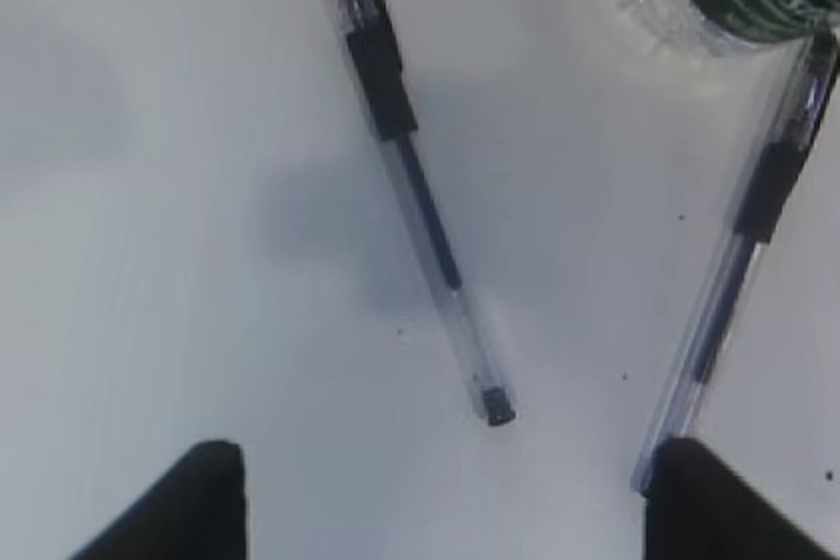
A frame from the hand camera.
> vertical distance from gripper axis to the pens @ (401, 145) (gripper frame) (millimeters)? Roughly is fine.
up by 4
> Report the distance the pens @ (401, 145) lies ahead of the fingertips along the gripper's heading. (in millimeters) Roughly is fine. Just the number.
157
> Relative to the hand, does the pens @ (401, 145) fall on the left or right?
left
